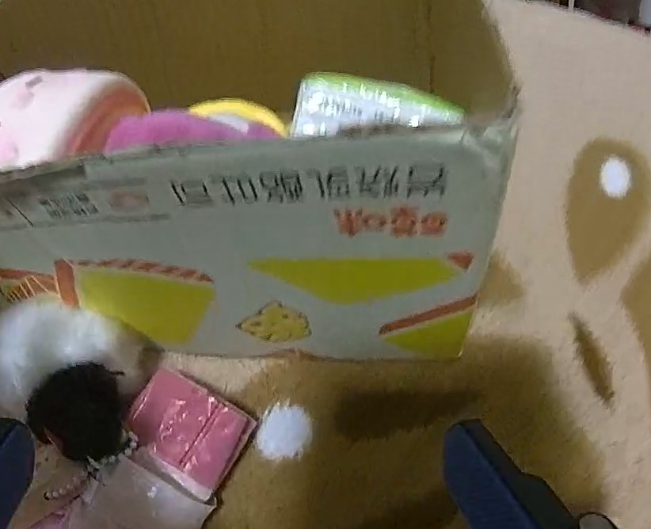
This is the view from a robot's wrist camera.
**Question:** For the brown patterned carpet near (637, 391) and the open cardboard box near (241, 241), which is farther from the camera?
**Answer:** The brown patterned carpet.

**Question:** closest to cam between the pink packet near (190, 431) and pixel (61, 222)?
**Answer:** Pixel (61, 222) is nearer the lens.

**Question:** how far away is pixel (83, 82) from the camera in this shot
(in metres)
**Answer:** That's 0.140 metres.

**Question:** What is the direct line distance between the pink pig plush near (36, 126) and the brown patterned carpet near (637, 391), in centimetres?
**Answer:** 22.3 centimetres

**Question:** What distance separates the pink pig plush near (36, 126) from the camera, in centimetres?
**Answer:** I'd say 12.6 centimetres.

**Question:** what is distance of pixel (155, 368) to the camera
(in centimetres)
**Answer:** 17.7 centimetres or so.

